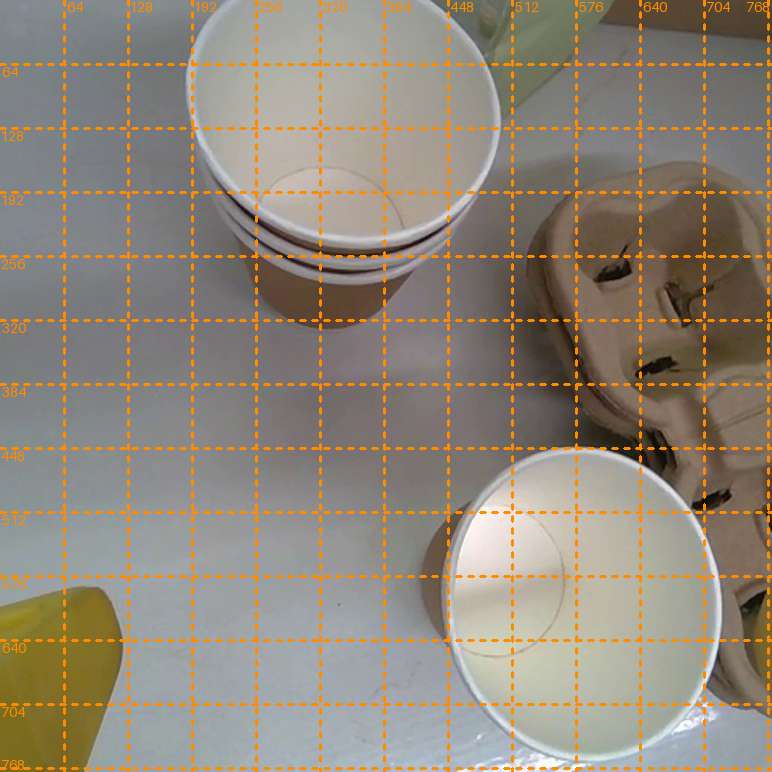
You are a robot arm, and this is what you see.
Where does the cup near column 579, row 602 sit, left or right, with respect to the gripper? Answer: right
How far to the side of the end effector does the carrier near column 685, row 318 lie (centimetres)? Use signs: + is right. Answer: 11.6
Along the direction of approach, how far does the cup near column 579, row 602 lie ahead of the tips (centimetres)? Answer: 12.7
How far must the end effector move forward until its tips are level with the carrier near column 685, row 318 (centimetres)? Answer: 20.8
